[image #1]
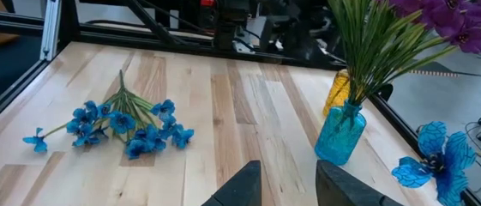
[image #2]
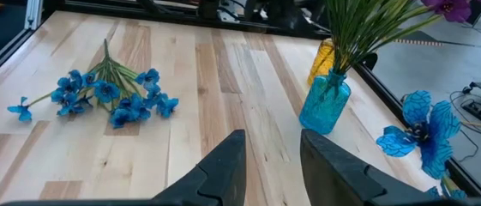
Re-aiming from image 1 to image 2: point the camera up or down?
down
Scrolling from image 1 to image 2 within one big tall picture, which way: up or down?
down
